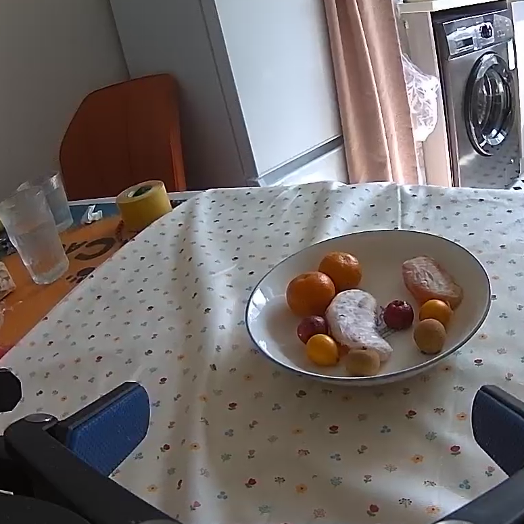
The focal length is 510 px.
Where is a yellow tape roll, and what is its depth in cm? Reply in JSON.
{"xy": [141, 202], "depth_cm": 73.1}
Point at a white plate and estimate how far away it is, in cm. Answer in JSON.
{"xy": [381, 251], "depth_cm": 50.0}
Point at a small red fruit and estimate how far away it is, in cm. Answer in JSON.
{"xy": [310, 327], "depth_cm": 41.8}
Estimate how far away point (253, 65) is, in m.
1.180
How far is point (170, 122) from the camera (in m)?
1.243
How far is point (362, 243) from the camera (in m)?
0.508
